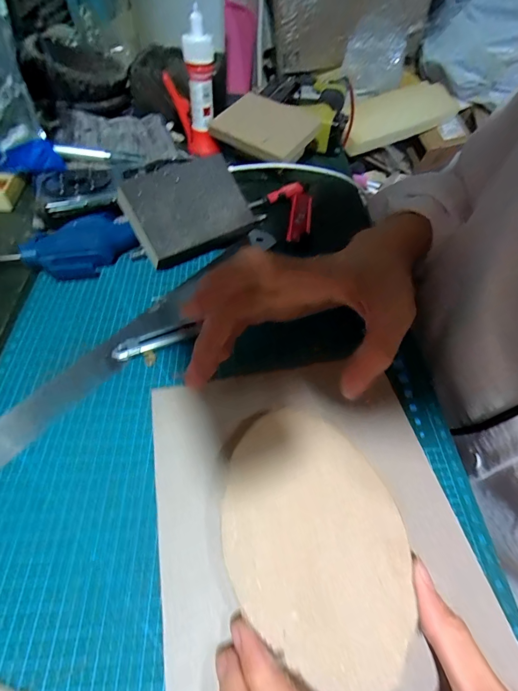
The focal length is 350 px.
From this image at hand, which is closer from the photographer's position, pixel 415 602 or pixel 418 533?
pixel 415 602

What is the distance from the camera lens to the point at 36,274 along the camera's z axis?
28.2cm

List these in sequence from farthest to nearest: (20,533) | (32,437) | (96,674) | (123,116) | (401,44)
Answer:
1. (401,44)
2. (123,116)
3. (32,437)
4. (20,533)
5. (96,674)

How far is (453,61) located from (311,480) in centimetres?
149.7

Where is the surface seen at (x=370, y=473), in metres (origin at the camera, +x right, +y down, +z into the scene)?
(0.064, 0.073, 0.201)

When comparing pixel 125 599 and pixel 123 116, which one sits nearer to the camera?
pixel 125 599

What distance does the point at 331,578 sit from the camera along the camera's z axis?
167 millimetres

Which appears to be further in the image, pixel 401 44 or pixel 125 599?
pixel 401 44

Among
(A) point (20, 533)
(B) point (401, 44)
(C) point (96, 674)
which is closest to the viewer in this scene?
(C) point (96, 674)

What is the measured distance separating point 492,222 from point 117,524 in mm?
288

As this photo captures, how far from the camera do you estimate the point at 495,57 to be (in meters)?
1.073

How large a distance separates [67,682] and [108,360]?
0.163m

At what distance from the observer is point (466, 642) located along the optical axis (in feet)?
0.489

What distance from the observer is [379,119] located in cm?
109.5

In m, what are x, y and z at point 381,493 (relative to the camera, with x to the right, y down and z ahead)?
(0.068, 0.081, 0.194)

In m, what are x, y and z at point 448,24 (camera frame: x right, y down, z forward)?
(0.614, -1.040, 1.142)

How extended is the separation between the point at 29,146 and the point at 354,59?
4.258 ft

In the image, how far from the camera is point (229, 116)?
413 mm

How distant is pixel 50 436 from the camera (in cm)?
21.0

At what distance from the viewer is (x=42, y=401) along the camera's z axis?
222 millimetres

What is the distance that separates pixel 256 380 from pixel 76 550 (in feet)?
0.447

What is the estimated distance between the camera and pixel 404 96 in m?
1.133

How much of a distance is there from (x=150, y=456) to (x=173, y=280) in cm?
14.8
